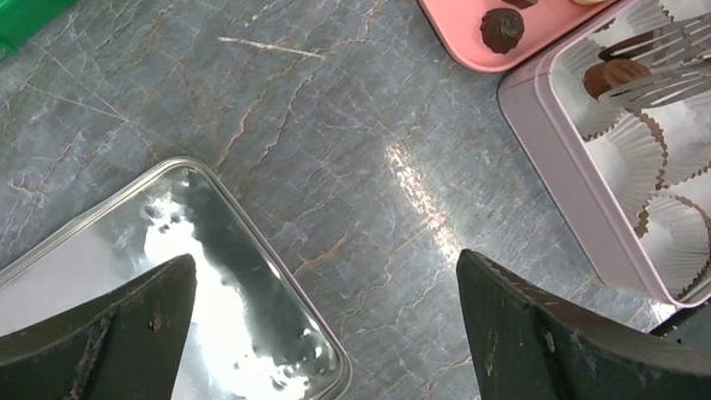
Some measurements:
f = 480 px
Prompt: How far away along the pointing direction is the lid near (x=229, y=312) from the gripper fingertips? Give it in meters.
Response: about 0.06 m

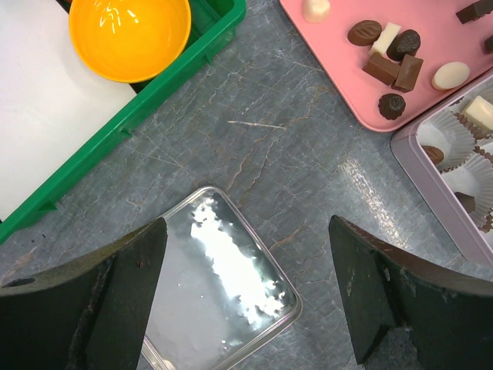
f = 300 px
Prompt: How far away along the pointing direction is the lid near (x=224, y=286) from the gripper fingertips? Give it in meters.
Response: about 0.05 m

